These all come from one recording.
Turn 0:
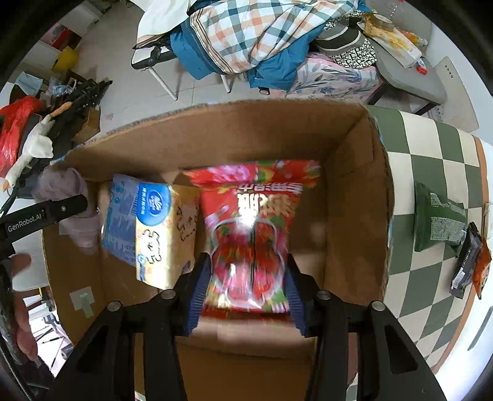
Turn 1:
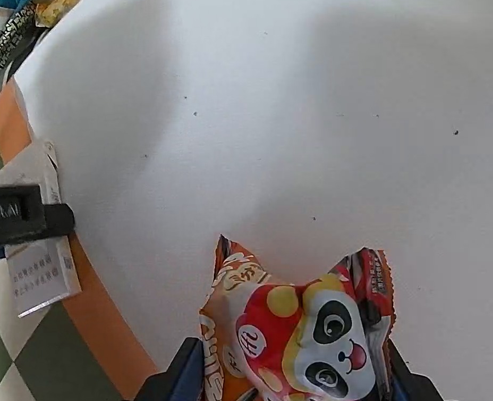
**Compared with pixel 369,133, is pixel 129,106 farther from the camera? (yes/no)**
Yes

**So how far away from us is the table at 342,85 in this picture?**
163 mm

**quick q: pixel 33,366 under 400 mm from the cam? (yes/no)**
Yes

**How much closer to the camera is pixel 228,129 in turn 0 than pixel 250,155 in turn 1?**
53 mm

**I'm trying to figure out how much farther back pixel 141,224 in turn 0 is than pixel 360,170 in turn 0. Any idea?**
47 mm

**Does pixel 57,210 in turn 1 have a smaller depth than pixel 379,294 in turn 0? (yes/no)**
No

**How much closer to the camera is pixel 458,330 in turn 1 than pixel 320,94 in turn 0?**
575 mm

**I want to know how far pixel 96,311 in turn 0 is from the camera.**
203 mm

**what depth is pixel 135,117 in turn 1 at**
190 mm

